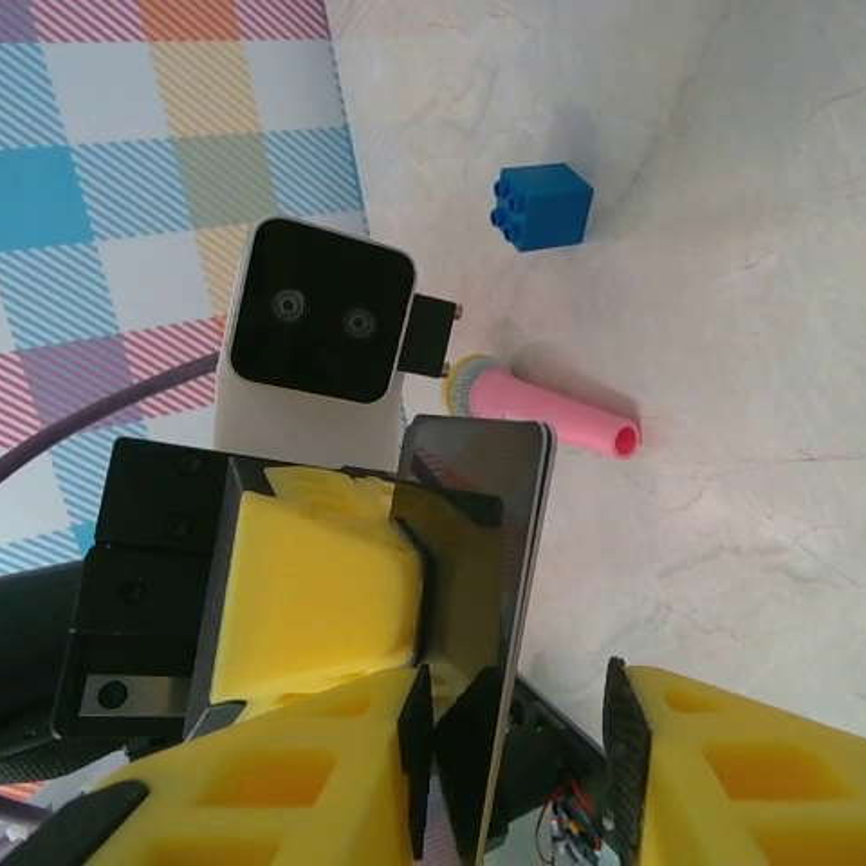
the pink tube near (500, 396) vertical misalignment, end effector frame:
Down 103 mm
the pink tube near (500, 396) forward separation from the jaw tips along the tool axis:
346 mm
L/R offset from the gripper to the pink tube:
Left 6 mm
